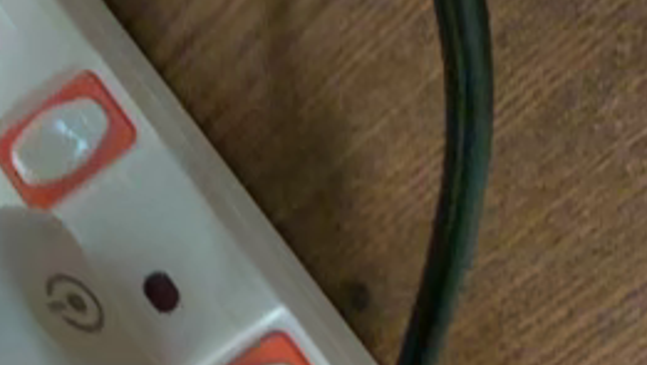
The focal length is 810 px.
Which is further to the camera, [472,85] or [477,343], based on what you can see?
[477,343]

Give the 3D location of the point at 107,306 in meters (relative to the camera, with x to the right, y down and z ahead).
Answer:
(-0.030, 0.018, 0.113)

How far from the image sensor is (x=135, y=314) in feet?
0.418

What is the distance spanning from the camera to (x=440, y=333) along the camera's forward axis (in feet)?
0.284

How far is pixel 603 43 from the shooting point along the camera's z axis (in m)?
0.129

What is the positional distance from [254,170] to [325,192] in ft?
0.049

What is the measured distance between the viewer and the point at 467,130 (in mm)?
76

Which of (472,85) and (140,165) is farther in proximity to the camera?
(140,165)

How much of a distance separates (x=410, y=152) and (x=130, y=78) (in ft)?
0.165

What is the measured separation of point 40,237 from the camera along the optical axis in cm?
11.2

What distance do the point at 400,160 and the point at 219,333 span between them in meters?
0.043

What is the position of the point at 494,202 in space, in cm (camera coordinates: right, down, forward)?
(2.9, 0.3, 13.5)

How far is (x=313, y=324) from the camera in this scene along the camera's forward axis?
0.131 meters

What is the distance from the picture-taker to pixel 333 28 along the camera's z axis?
0.478 ft

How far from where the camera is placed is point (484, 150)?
77 millimetres

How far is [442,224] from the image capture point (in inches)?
3.22

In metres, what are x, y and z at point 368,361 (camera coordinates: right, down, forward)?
(0.008, 0.031, 0.137)

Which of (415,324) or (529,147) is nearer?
(415,324)

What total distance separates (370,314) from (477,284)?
0.020 metres

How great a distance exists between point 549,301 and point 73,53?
0.297 ft

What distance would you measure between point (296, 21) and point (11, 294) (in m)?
0.072
